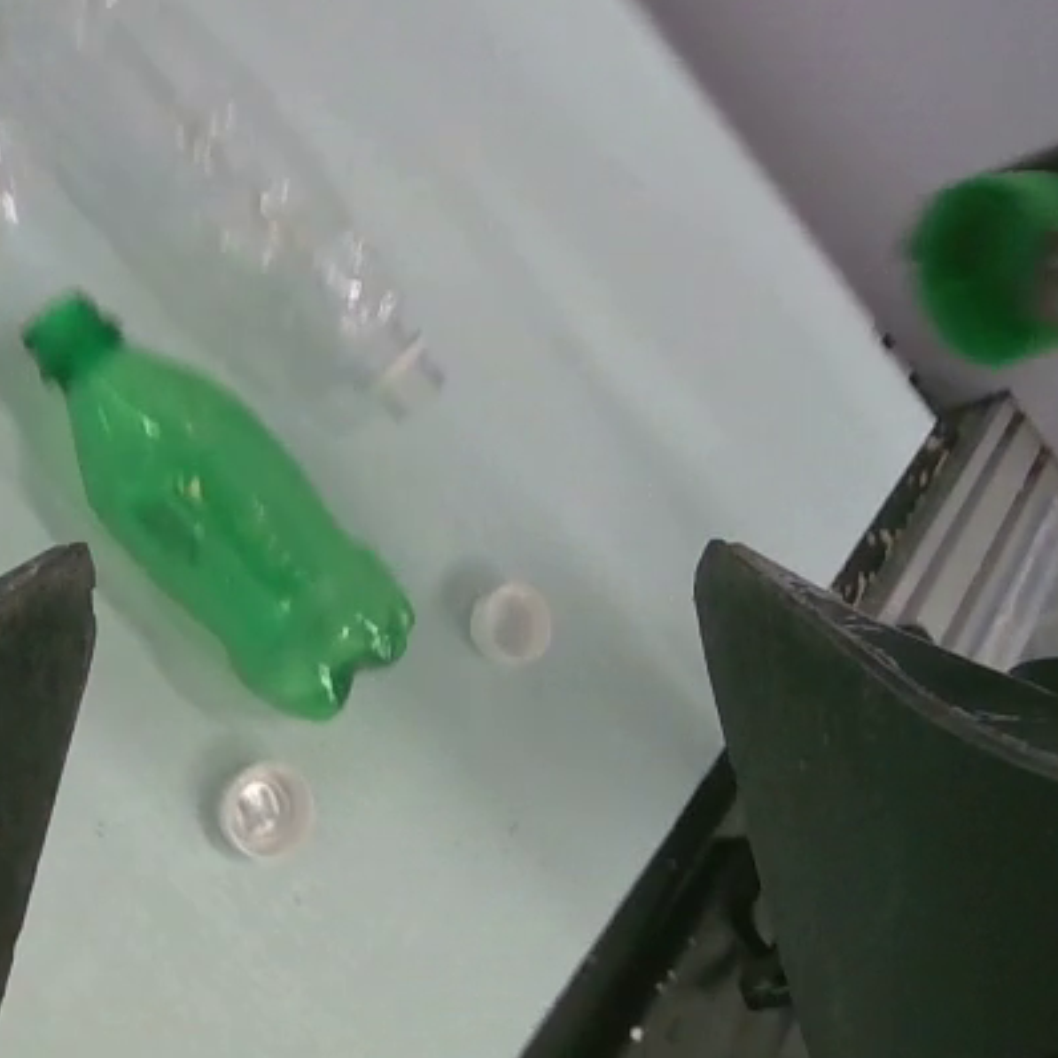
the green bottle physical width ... 59 mm
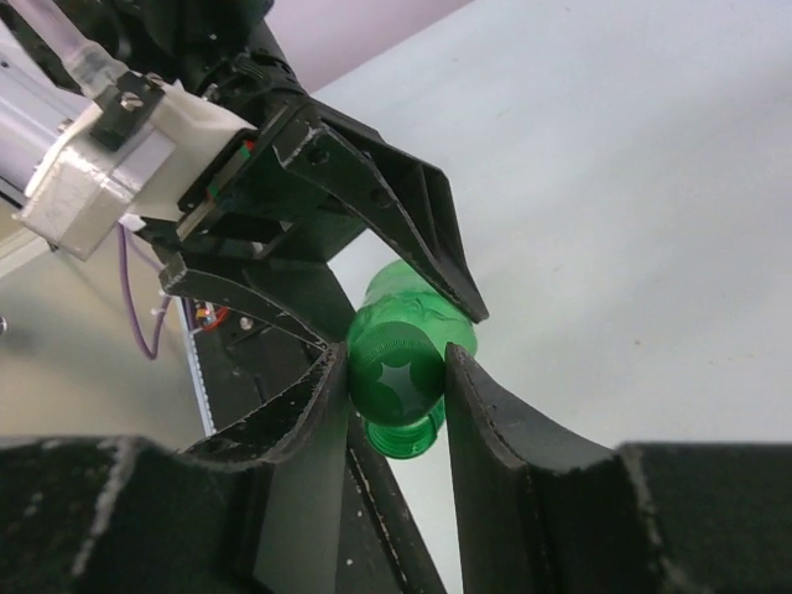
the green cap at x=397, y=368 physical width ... 22 mm
